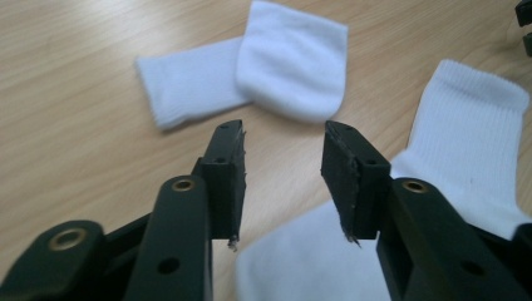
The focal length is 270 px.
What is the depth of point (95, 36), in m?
0.235
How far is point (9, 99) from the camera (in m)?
0.198
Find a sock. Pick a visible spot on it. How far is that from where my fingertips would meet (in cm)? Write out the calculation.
Where the fingertips would meet: at (290, 155), depth ≈ 11.2 cm
Sock: at (192, 90), depth ≈ 20.2 cm
Forward = object depth - fingertip depth = 20.2 - 11.2 = 9.0 cm
Right of the fingertips ≈ -6.5 cm
Down from the fingertips ≈ -4.6 cm
Distance = √(forward² + right² + down²) = √(9.0² + (-6.5)² + (-4.6)²) = 12.0 cm
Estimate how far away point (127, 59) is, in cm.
22.4
